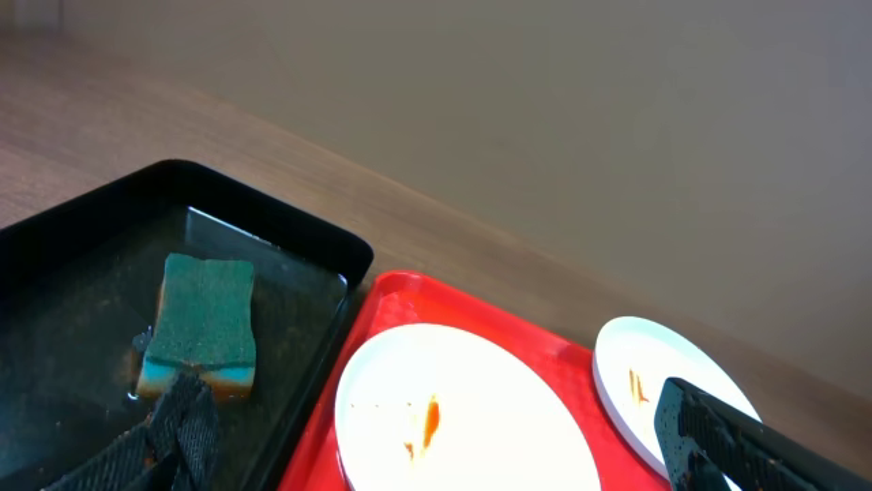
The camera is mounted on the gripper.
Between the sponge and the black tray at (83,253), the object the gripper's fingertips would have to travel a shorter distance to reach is the sponge.
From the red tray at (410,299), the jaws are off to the right as seen in the photo.
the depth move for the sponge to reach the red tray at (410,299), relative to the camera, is farther
